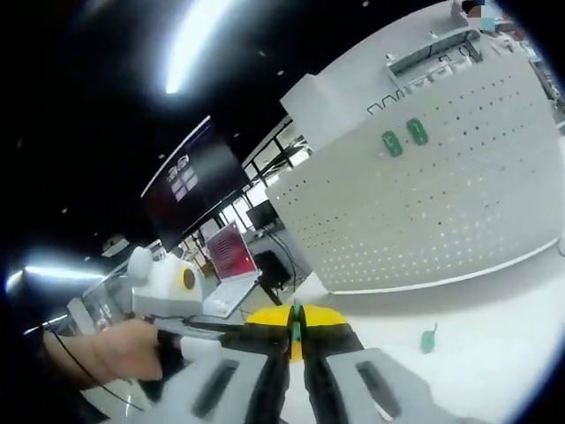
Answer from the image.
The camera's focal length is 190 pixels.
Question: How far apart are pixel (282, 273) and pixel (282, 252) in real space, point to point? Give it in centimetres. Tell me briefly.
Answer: A straight line from pixel (282, 273) to pixel (282, 252) would be 32cm long.

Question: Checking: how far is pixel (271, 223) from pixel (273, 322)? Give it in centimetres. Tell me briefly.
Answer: distance from pixel (271, 223) to pixel (273, 322) is roughly 282cm

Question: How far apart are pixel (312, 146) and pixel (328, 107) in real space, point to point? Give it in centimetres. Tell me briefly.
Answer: Taking depth into account, pixel (312, 146) and pixel (328, 107) are 70cm apart.

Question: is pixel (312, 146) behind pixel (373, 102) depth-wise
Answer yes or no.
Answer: yes

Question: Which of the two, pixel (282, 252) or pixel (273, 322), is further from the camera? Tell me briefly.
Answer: Between pixel (282, 252) and pixel (273, 322), the greater distance from the camera belongs to pixel (282, 252).

